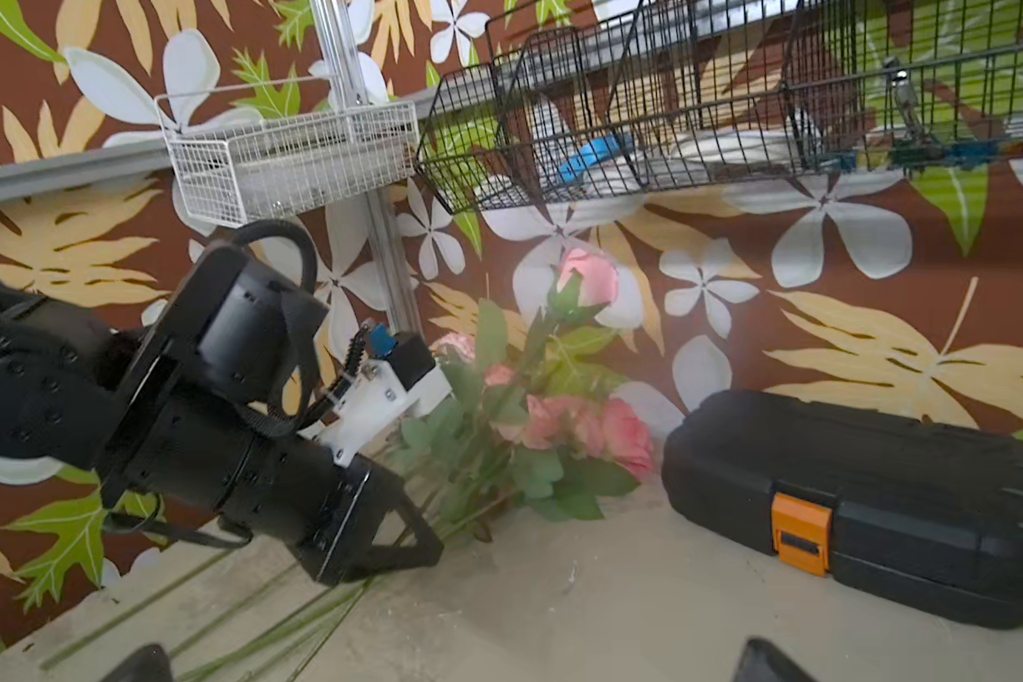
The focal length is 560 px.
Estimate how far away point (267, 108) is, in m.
0.756
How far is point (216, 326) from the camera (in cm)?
27.7
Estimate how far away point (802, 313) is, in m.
0.521
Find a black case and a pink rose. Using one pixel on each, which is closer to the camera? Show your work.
Black case: pixel (950, 502), depth ≈ 36.4 cm
Pink rose: pixel (628, 435), depth ≈ 58.6 cm
Comparison: 36.4 < 58.6
Answer: black case
